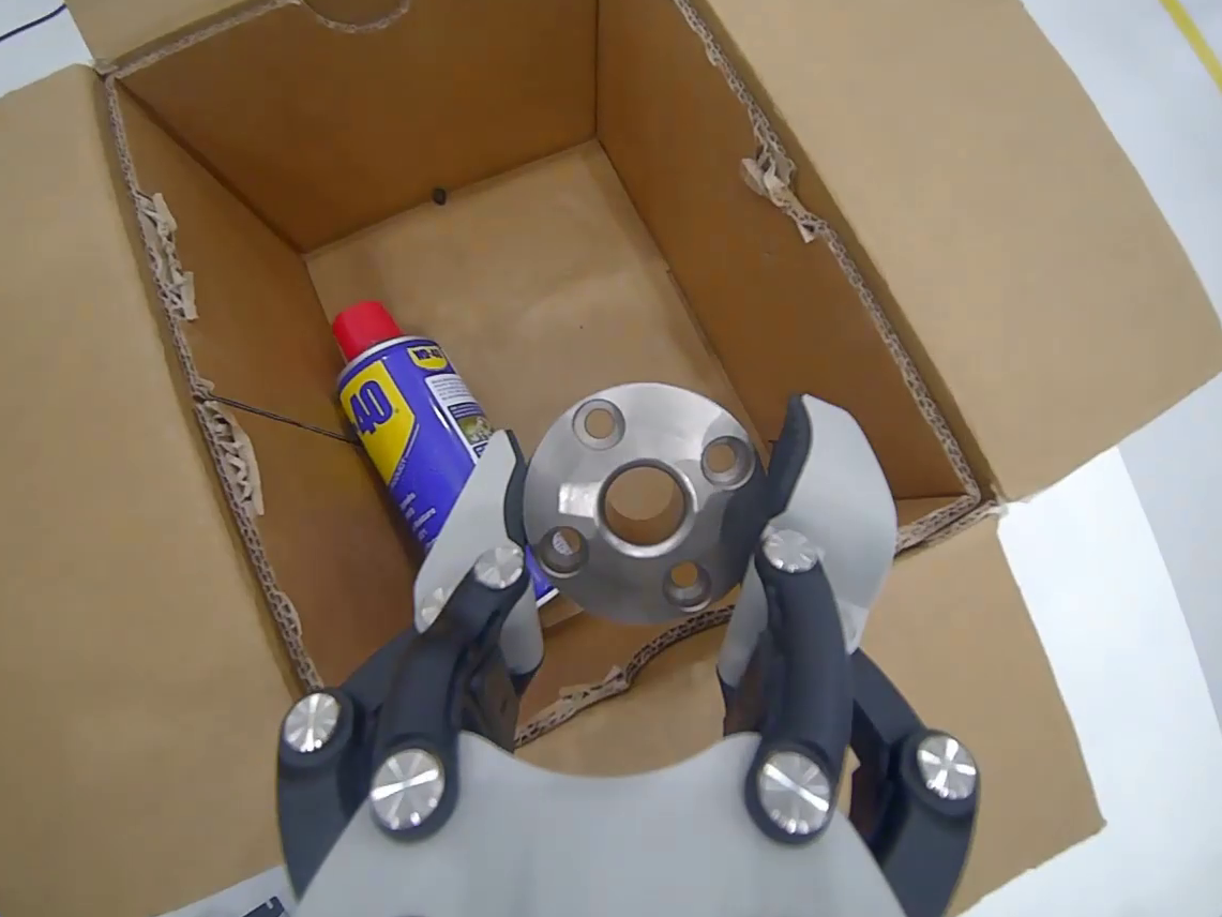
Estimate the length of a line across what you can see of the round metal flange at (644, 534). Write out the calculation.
Physical size: about 5.2 cm
Edges: (644, 384), (644, 622)
Apparent size = 622 - 384 = 238 px
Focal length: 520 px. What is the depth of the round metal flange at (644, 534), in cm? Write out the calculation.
Depth = focal length * physical size / apparent size = 520 * 5.2 / 238 = 11.4 cm
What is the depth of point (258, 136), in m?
0.242
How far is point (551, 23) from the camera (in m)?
0.258
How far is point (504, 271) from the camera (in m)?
0.338
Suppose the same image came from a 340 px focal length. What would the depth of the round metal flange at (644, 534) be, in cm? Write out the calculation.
Depth = focal length * physical size / apparent size = 340 * 5.2 / 238 = 7.4 cm
